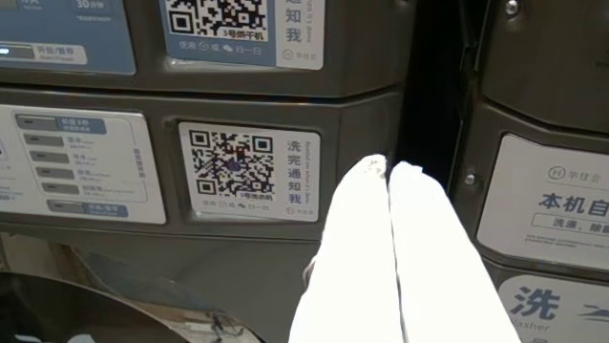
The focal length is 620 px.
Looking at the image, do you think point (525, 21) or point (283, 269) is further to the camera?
point (283, 269)

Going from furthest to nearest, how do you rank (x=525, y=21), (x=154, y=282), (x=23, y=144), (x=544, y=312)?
(x=154, y=282) → (x=544, y=312) → (x=23, y=144) → (x=525, y=21)

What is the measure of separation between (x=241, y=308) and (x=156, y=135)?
0.201m

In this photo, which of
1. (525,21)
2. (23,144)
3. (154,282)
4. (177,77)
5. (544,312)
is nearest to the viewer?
(525,21)

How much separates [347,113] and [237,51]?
0.085m

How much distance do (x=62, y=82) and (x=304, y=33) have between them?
16.4 cm

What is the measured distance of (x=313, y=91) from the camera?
1.367 ft

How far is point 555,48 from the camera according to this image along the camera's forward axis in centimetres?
37.2

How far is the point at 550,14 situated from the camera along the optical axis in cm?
36.4

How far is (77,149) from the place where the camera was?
18.07 inches

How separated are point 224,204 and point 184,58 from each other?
127mm

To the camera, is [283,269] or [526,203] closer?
[526,203]

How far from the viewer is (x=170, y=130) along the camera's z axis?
0.447 m

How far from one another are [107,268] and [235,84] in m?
0.251

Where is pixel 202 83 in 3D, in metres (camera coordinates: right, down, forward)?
(-0.066, -0.057, 0.418)

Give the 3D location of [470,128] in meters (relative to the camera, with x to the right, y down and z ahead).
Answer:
(0.119, -0.031, 0.447)

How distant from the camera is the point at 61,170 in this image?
474 millimetres

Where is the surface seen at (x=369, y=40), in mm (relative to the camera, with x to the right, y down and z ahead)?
(41, -82, 400)

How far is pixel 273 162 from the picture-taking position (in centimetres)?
46.0

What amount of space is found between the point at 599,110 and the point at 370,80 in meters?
0.145

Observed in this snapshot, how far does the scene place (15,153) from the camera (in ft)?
1.535

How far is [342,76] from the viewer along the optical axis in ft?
1.347

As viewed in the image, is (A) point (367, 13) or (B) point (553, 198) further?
(B) point (553, 198)
